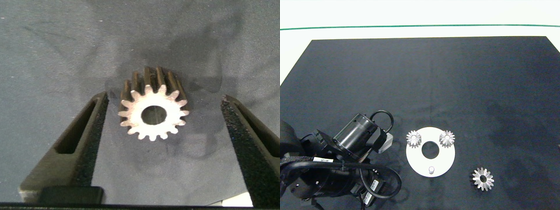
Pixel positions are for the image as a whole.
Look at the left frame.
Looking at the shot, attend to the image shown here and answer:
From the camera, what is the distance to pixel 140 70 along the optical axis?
12.3 cm

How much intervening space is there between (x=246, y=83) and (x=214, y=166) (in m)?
0.092

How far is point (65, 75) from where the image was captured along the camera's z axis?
0.125 meters

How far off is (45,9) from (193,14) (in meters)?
0.081

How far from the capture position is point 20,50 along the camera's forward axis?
0.116 metres

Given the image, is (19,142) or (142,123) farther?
(19,142)

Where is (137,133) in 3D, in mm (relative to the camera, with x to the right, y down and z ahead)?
(-2, 24, 155)

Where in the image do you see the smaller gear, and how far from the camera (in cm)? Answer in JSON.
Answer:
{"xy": [153, 113], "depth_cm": 12.0}

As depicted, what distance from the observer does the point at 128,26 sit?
108mm

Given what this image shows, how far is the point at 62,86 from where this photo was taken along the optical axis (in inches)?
5.08

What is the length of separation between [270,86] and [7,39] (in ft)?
0.570

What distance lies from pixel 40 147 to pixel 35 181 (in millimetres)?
107

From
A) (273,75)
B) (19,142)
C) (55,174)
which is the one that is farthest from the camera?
(19,142)

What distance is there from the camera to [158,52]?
117mm

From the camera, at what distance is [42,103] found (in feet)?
0.449

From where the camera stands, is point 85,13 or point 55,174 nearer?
point 55,174

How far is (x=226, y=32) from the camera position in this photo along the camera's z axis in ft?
0.362

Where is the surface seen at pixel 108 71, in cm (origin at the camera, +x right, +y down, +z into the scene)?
(-2.0, -2.2, 12.4)
